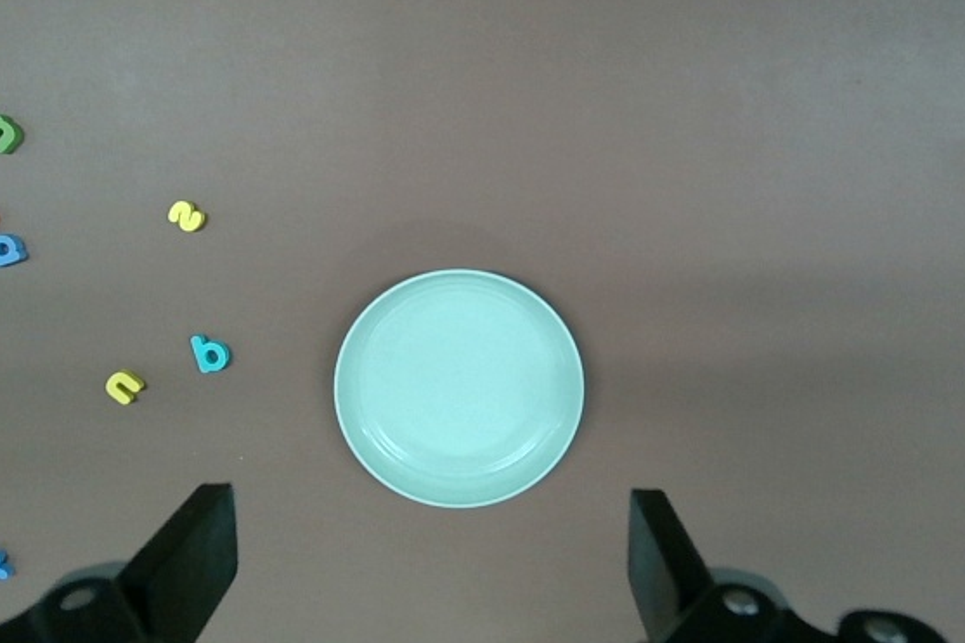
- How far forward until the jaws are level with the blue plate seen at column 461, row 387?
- 15.0 in in the pointing direction.
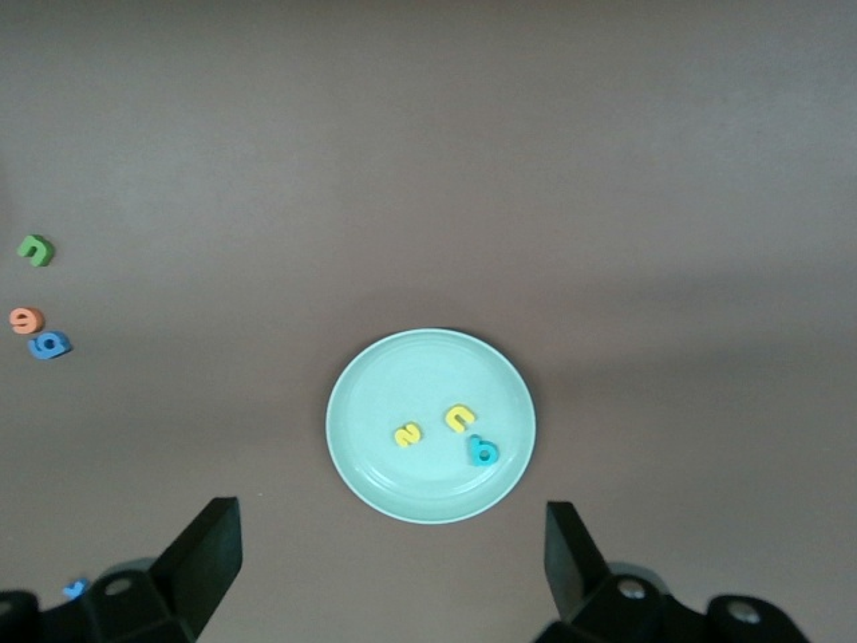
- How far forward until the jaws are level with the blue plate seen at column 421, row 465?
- 13.6 in in the pointing direction.
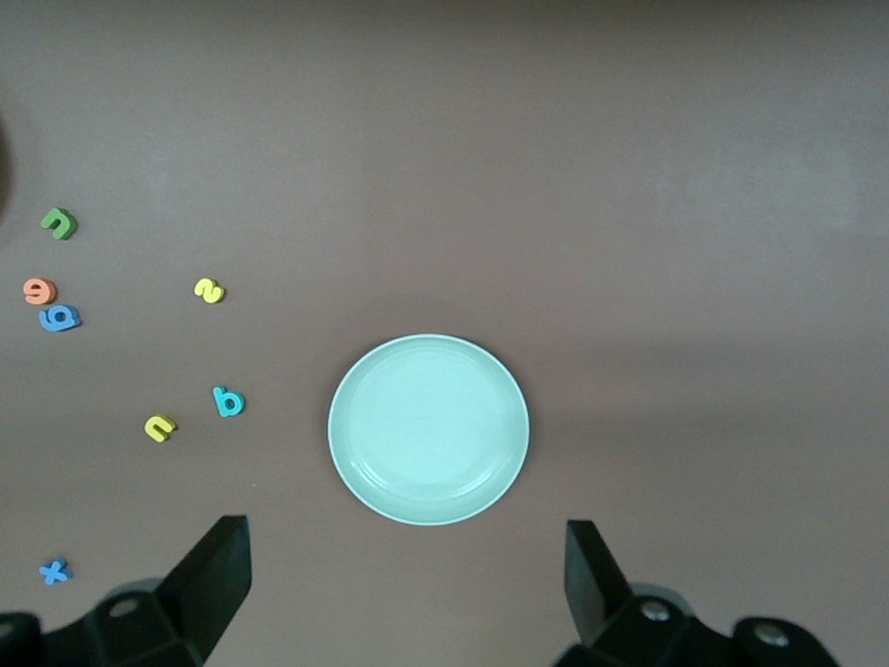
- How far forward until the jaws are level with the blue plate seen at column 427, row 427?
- 15.0 in in the pointing direction.
